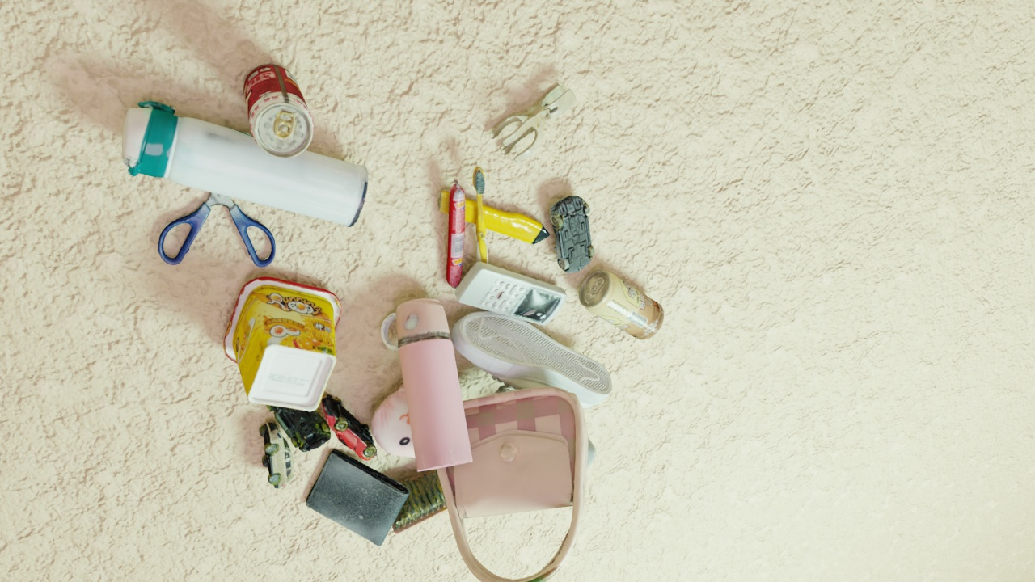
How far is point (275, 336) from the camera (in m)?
0.759
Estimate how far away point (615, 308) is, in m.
0.968
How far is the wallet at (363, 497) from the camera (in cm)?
99.6
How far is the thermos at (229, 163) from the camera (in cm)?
72.8
